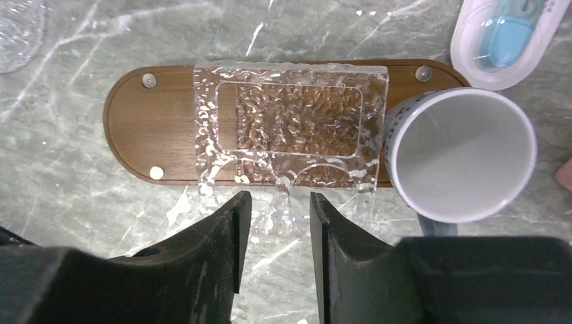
gripper tip distance to the mug (cm)	13
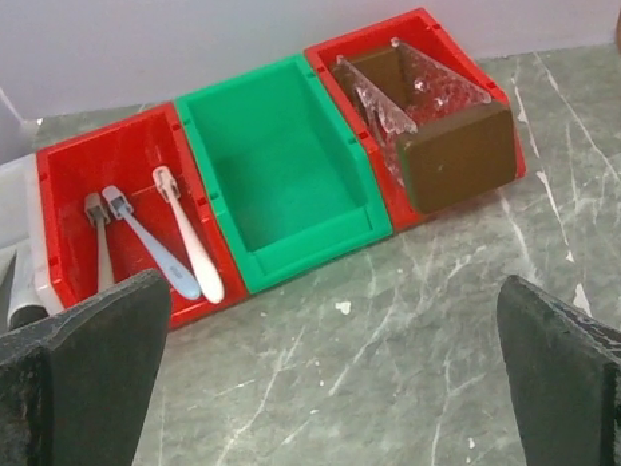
gripper tip distance to the slim white toothbrush at (94, 204) (cm)	42
